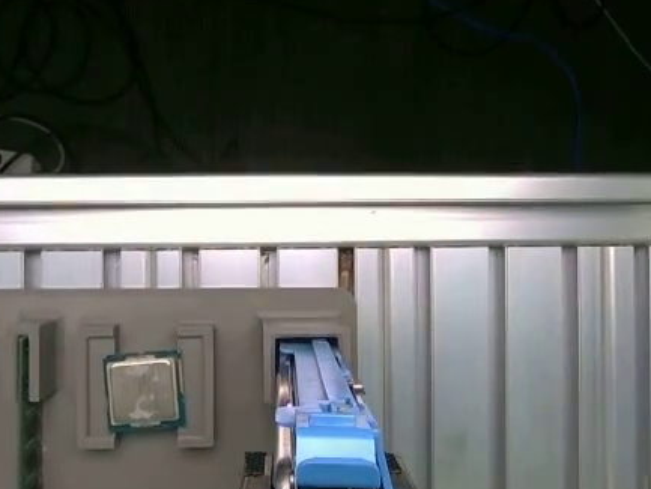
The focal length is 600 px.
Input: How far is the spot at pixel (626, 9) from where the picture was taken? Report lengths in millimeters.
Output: Approx. 1223 mm.
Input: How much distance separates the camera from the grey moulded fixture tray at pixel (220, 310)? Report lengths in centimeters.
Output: Approx. 29.3 cm.
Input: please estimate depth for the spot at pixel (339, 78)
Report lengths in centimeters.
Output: Approx. 116.4 cm.
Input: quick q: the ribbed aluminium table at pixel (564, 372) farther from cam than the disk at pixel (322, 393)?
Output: Yes.
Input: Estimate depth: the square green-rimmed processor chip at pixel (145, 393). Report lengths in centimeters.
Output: Approx. 27.8 cm.
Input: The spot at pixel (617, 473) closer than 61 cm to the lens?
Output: Yes.
